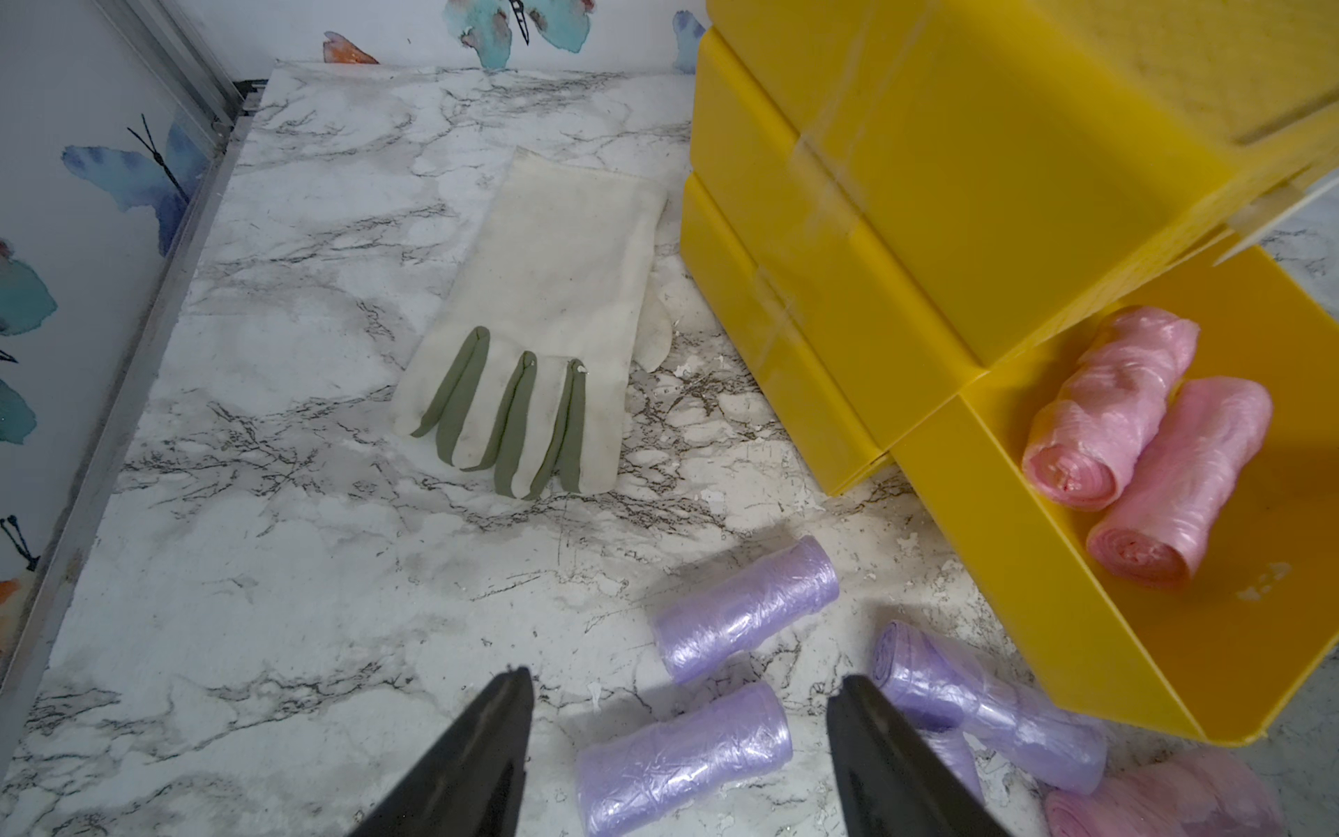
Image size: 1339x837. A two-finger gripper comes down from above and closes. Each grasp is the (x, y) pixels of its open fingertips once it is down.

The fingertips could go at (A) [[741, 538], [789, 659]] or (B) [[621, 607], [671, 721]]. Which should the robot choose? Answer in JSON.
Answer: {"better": "A", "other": "slips"}

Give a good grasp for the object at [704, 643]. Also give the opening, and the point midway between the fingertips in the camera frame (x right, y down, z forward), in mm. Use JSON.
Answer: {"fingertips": [[719, 559], [766, 666]], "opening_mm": 58, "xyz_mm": [37, 97, 265]}

